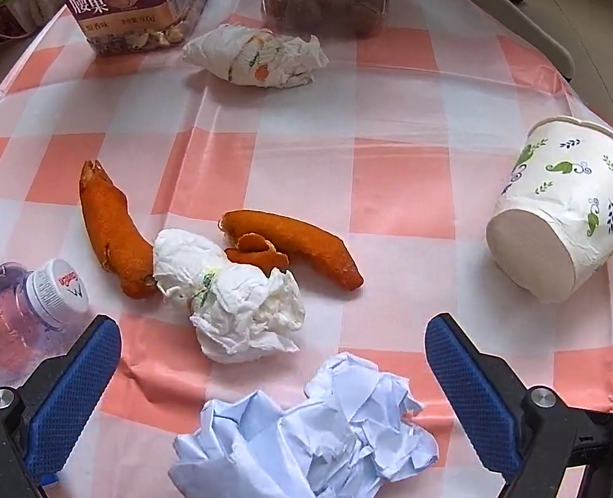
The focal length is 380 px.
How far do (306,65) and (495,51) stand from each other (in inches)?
5.73

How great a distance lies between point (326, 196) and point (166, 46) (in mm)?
184

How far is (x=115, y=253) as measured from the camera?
16.6 cm

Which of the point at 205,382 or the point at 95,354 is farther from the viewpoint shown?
the point at 205,382

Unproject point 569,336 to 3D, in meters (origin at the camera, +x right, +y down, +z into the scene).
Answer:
(0.136, 0.048, 0.157)

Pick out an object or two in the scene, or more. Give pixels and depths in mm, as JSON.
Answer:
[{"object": "white tissue wad", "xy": [236, 299], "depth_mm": 147}, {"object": "crumpled pale-blue paper", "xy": [306, 458], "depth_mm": 109}]

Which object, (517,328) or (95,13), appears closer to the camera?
(517,328)

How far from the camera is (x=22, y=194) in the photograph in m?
0.211

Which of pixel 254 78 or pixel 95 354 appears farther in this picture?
pixel 254 78

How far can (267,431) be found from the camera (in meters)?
0.110

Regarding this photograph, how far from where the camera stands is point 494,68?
0.715 ft

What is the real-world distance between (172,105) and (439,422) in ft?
0.781

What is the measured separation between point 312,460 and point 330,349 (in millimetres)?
62

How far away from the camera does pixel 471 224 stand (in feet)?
0.604

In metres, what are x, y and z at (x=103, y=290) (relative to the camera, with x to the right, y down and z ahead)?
(-0.108, 0.024, 0.180)

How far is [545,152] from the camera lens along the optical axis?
155 mm

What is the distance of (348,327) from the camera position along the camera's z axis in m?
0.170

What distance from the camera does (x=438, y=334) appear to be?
0.106 metres
